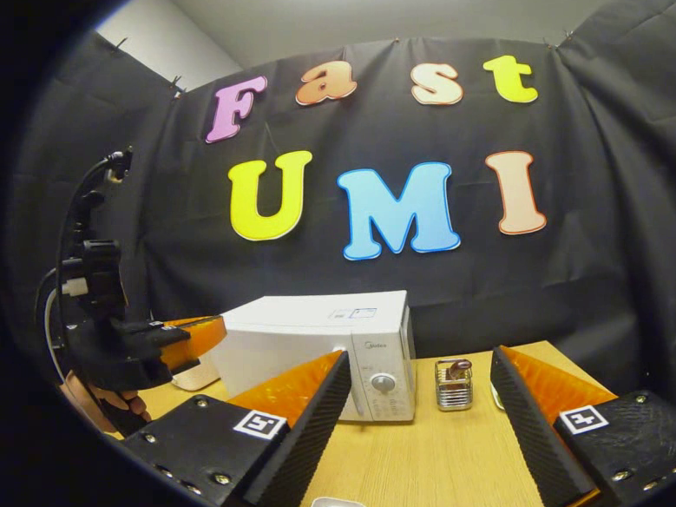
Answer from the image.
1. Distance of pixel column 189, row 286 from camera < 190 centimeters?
yep
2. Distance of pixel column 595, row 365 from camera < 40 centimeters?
nope
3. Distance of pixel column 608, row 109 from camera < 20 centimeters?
nope
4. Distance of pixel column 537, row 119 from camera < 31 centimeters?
nope
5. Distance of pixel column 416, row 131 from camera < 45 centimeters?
nope
